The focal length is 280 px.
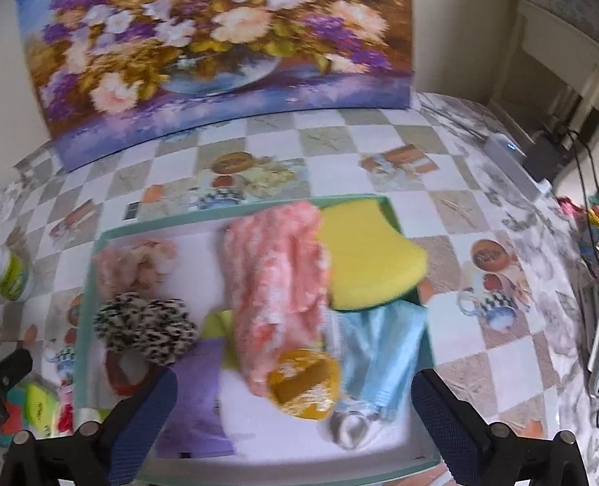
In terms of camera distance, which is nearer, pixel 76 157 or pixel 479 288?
pixel 479 288

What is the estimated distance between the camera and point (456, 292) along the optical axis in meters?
0.231

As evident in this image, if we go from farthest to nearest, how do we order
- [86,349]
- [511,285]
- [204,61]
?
[204,61] → [511,285] → [86,349]

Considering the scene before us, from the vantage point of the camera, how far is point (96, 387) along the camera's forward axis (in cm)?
18.3

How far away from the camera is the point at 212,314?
213 millimetres

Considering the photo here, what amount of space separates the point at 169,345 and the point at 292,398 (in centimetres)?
9.5

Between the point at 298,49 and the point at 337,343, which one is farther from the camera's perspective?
the point at 298,49

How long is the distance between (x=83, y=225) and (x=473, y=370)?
1.547 feet

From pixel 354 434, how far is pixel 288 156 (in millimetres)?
294

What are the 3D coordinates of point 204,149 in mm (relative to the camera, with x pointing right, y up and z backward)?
(-123, 128, -345)

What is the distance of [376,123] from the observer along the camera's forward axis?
0.362 metres

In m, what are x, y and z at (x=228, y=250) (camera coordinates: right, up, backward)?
(-0.056, -0.005, -0.218)

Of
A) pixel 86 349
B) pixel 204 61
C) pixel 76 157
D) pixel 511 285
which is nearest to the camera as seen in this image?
pixel 86 349

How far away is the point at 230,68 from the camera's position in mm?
327

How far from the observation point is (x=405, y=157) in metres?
0.324

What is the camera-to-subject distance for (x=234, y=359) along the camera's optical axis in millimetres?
197

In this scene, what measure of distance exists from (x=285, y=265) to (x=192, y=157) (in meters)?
0.241

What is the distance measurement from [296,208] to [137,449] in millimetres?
172

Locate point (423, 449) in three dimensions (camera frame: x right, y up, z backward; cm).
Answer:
(9.8, -15.3, -15.5)

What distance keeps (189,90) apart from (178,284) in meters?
0.280

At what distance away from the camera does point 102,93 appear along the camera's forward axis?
0.302 m

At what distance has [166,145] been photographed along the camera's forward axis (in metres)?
0.360

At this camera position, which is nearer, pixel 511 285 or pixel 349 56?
pixel 511 285
